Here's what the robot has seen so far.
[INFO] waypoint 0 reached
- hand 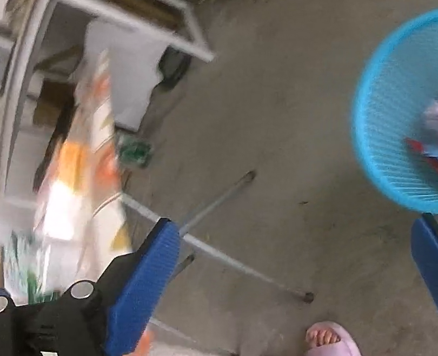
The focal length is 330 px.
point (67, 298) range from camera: 8 centimeters
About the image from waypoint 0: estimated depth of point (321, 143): 71 centimeters
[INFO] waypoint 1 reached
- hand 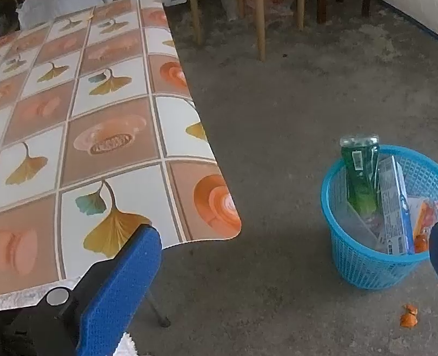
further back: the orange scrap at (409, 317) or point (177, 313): Point (177, 313)
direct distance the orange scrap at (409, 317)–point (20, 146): 70 centimeters
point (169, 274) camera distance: 73 centimeters
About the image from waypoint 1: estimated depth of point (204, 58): 133 centimeters
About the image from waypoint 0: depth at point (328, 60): 73 centimeters
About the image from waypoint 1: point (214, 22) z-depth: 157 centimeters
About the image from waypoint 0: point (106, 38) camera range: 155 centimeters
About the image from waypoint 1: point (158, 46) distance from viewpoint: 43 centimeters
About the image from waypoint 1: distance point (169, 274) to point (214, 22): 131 centimeters
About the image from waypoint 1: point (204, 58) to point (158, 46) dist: 96 centimeters
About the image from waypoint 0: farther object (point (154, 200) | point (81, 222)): Point (154, 200)
